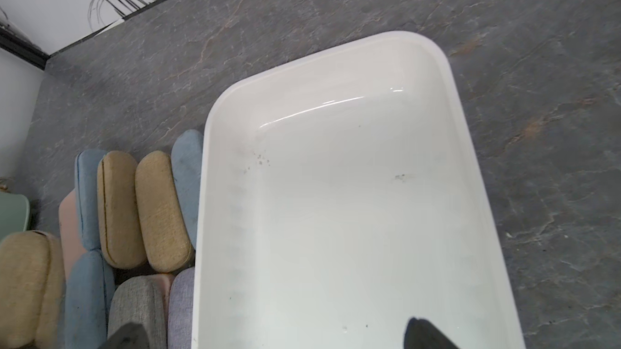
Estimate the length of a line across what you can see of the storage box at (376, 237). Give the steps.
Physical span ≈ 25.1 cm
Opposite edges: (196, 260), (494, 223)
Apparent span = √((494 - 196)² + (260 - 223)²) = 300 px
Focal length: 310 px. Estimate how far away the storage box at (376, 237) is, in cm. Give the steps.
Depth = focal length × physical span / apparent span = 310 × 25.1 / 300 = 25.9 cm
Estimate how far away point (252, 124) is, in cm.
38.6
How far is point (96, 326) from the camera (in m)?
0.35
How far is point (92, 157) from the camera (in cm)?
46.8
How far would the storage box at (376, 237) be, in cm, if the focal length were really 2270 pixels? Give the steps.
Depth = focal length × physical span / apparent span = 2270 × 25.1 / 300 = 189.9 cm
